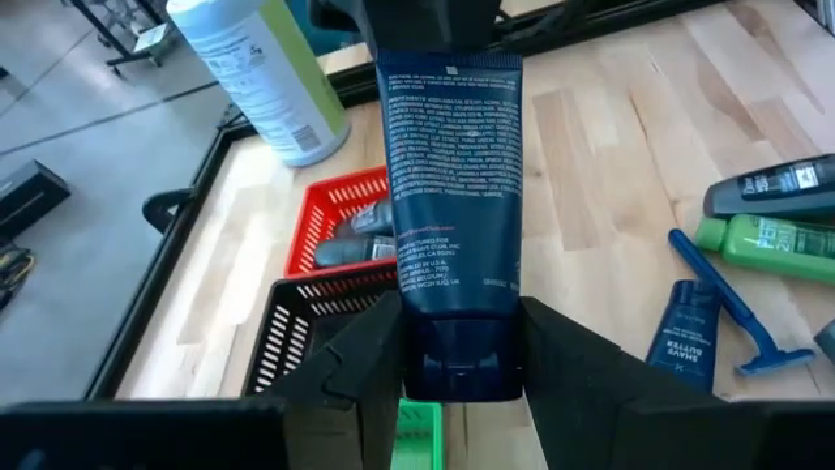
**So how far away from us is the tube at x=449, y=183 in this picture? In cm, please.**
10.8 centimeters.

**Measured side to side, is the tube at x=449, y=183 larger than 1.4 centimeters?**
Yes.

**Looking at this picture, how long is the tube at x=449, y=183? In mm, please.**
89 millimeters.

